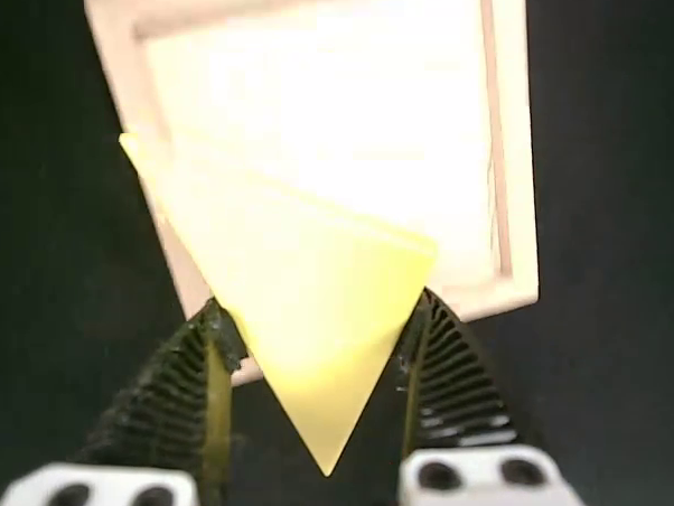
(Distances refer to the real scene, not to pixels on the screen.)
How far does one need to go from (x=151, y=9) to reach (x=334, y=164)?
0.219ft

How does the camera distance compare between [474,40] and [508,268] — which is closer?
[474,40]

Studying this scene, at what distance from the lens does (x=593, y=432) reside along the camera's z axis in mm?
234

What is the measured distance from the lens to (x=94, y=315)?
163 mm

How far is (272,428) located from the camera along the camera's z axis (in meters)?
0.194

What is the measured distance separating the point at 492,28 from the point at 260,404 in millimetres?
150

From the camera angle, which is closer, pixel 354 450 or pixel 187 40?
pixel 187 40

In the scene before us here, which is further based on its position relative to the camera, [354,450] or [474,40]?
[354,450]

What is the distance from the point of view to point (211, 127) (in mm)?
149

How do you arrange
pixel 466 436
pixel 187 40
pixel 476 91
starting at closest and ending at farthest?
pixel 466 436, pixel 187 40, pixel 476 91

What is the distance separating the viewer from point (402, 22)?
15.2 centimetres

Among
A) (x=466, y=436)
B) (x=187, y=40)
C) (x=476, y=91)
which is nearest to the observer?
(x=466, y=436)

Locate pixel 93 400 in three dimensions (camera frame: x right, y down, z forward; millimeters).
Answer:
(-82, 50, 173)

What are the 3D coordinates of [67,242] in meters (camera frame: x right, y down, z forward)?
(-0.081, -0.003, 0.153)

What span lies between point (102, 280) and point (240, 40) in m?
0.084

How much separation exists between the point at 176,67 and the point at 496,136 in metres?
0.104

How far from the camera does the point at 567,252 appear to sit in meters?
0.197

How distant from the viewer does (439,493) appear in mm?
74

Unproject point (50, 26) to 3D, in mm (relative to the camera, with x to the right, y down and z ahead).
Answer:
(-76, -60, 133)

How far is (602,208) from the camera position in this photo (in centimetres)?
19.4

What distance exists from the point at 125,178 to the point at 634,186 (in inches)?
7.08

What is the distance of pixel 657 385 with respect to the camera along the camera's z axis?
233mm

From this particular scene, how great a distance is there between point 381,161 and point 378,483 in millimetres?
135
